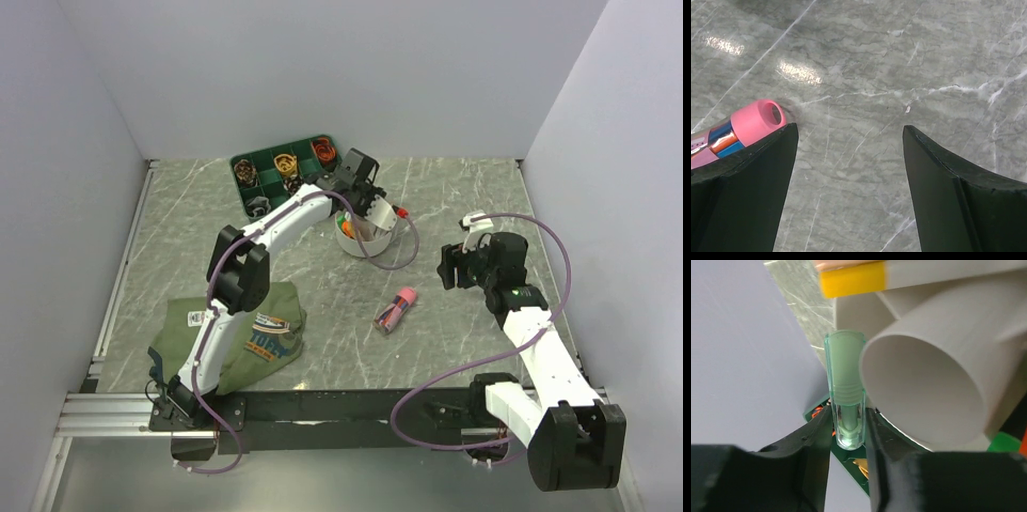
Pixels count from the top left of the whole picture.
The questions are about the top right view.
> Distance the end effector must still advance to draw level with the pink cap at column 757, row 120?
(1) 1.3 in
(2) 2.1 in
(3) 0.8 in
2
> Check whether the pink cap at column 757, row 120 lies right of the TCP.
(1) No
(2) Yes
1
